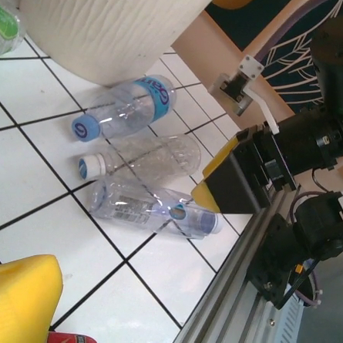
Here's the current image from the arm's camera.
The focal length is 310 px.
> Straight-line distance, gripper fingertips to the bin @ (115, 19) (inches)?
About 15.8 inches.
